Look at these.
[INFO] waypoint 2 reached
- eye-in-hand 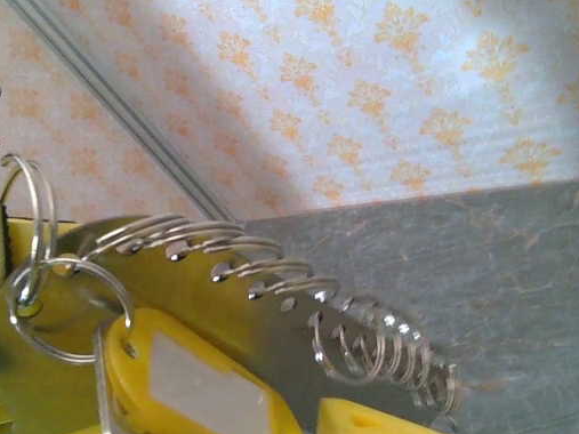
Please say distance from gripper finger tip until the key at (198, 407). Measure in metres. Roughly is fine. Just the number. 0.03
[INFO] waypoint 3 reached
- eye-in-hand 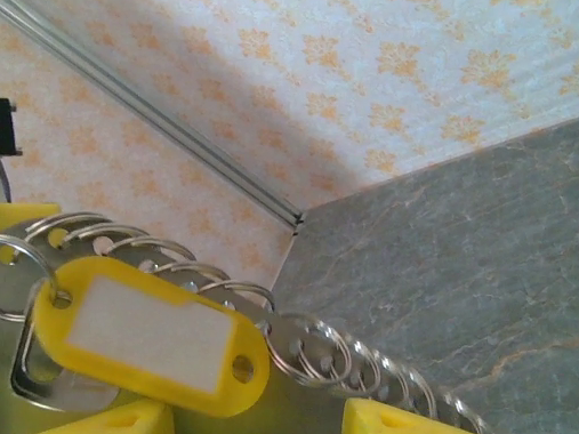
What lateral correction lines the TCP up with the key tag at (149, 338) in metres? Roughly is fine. left 0.02
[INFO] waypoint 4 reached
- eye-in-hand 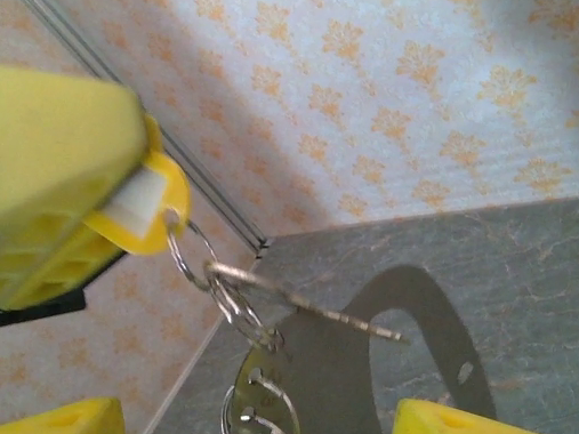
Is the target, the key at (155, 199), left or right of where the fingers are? left
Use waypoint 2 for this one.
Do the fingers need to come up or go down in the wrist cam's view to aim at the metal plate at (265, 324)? up
